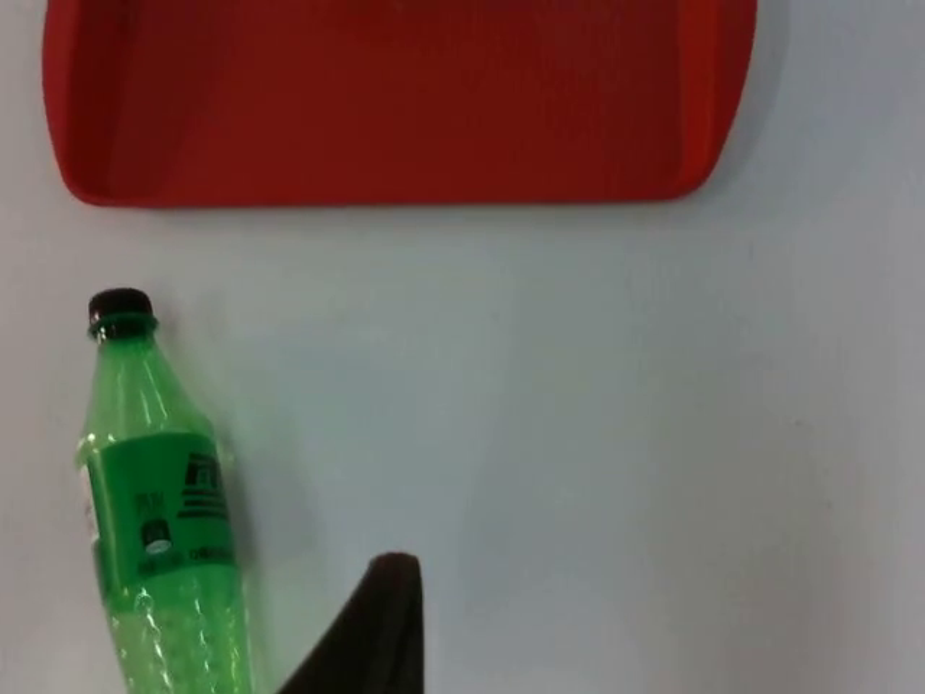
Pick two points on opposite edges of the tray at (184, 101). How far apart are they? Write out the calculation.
Real span: about 36.8 cm
Opposite edges: (46, 103), (737, 103)
Span in the image = 737 - 46 = 691 px
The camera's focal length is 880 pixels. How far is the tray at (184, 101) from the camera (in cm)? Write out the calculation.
Distance = focal length * real span / span in the image = 880 * 36.8 / 691 = 46.9 cm
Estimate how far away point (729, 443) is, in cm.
40.5
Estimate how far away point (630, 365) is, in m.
0.423
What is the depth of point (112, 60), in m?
0.510
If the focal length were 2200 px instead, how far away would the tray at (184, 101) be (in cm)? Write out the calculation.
Distance = focal length * real span / span in the image = 2200 * 36.8 / 691 = 117.2 cm
